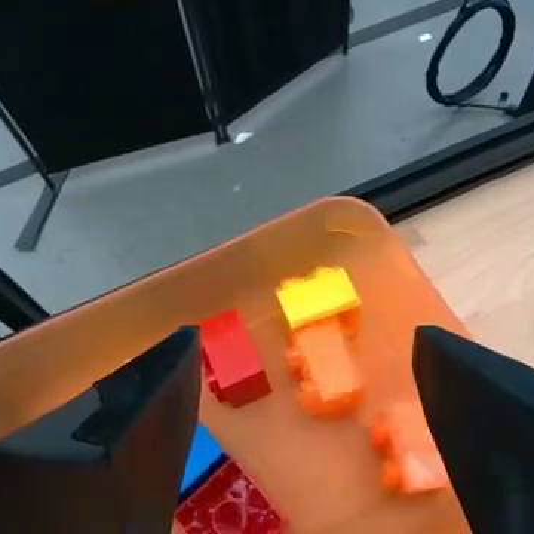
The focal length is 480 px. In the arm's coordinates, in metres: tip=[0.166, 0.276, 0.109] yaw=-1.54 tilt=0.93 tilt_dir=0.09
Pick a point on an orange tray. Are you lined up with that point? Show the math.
Orange tray: pixel (307, 457)
Where the gripper would land if lowered straight down: (308, 459)
Gap right in the image ≈ 0.000 m
Gap up in the image ≈ 0.001 m
Image right, in the arm's axes = (cos(yaw), sin(yaw)) = (cos(-1.54), sin(-1.54)) = (0.031, -1.000)
Image up, in the arm's axes = (-sin(yaw), cos(yaw)) = (1.000, 0.031)
Move = gap right × image right + gap up × image up = 0.000 × (0.031, -1.000) + 0.001 × (1.000, 0.031) = (0.001, 0.000) m
Target = tip + move = (0.166, 0.276) + (0.001, 0.000) = (0.167, 0.276) m
Length of the move = √(0.001² + 0.000²) = 0.001 m
Lined up (within 0.02 m)? 0.001 < 0.02, so yes
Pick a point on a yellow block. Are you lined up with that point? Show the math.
Yellow block: pixel (318, 297)
Where the gripper would land if lowered straight down: (308, 459)
Gap right in the image ≈ 0.007 m
Gap up in the image ≈ 0.058 m
Image right, in the arm's axes = (cos(yaw), sin(yaw)) = (cos(-1.54), sin(-1.54)) = (0.031, -1.000)
Image up, in the arm's axes = (-sin(yaw), cos(yaw)) = (1.000, 0.031)
Move = gap right × image right + gap up × image up = 0.007 × (0.031, -1.000) + 0.058 × (1.000, 0.031) = (0.058, -0.005) m
Target = tip + move = (0.166, 0.276) + (0.058, -0.005) = (0.224, 0.271) m
Length of the move = √(0.058² + (-0.005)²) = 0.058 m
Lined up (within 0.02 m)? 0.058 ≥ 0.02, so no
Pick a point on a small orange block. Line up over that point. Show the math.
Small orange block: pixel (413, 466)
Where the gripper would land if lowered straight down: (308, 459)
Gap right in the image ≈ 0.036 m
Gap up in the image ≈ -0.009 m
Image right, in the arm's axes = (cos(yaw), sin(yaw)) = (cos(-1.54), sin(-1.54)) = (0.031, -1.000)
Image up, in the arm's axes = (-sin(yaw), cos(yaw)) = (1.000, 0.031)
Move = gap right × image right + gap up × image up = 0.036 × (0.031, -1.000) + (-0.009) × (1.000, 0.031) = (-0.008, -0.036) m
Target = tip + move = (0.166, 0.276) + (-0.008, -0.036) = (0.158, 0.240) m
Length of the move = √((-0.008)² + (-0.036)²) = 0.037 m
Lined up already (within 0.02 m)? 0.037 ≥ 0.02, so no
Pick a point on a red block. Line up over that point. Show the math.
Red block: pixel (235, 373)
Where the gripper would land if lowered straight down: (308, 459)
Gap right in the image ≈ -0.028 m
Gap up in the image ≈ 0.028 m
Image right, in the arm's axes = (cos(yaw), sin(yaw)) = (cos(-1.54), sin(-1.54)) = (0.031, -1.000)
Image up, in the arm's axes = (-sin(yaw), cos(yaw)) = (1.000, 0.031)
Move = gap right × image right + gap up × image up = -0.028 × (0.031, -1.000) + 0.028 × (1.000, 0.031) = (0.027, 0.029) m
Target = tip + move = (0.166, 0.276) + (0.027, 0.029) = (0.193, 0.305) m
Length of the move = √(0.027² + 0.029²) = 0.040 m
Lined up already (within 0.02 m)? 0.040 ≥ 0.02, so no
